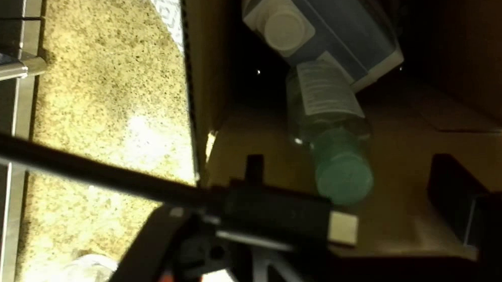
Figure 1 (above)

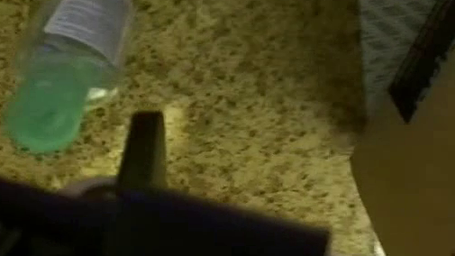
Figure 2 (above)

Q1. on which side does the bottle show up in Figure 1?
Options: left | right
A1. right

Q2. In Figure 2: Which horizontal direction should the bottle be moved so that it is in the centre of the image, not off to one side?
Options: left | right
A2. right

